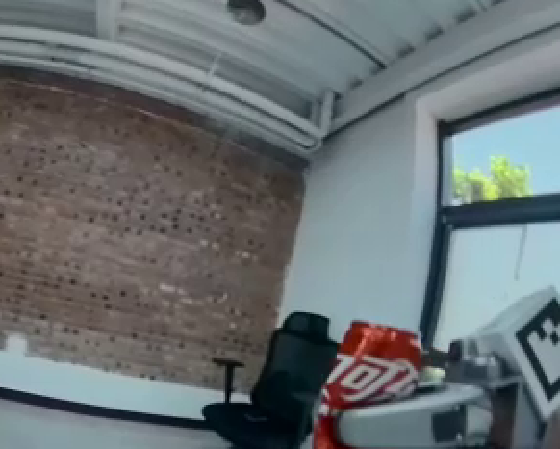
<question>The spot at pixel (199,411) vs the spot at pixel (291,413): is the first one nearer the camera?</question>
<answer>No.</answer>
<question>4 feet — is the spot at pixel (229,332) closer than that to the camera?</question>
<answer>No.</answer>
<question>What is the Euclidean distance between the spot at pixel (199,411) and the spot at pixel (291,413), in feet?</question>
<answer>3.0 feet.</answer>
<question>So how far away from us is the spot at pixel (383,320) in this picture, in feet?</question>
<answer>5.1 feet.</answer>
<question>How far does the spot at pixel (162,422) lie from the point of view of this shot, in feet?</question>
<answer>5.5 feet.</answer>
<question>The spot at pixel (14,158) is how far from the camera, in feet?</question>
<answer>4.9 feet.</answer>
